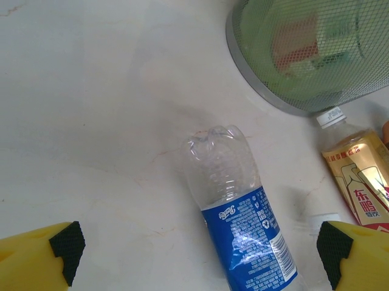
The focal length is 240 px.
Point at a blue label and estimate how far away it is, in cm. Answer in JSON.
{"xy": [246, 224], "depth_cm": 18.7}
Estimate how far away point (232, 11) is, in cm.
34.7
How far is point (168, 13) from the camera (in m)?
0.301
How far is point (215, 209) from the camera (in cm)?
19.0
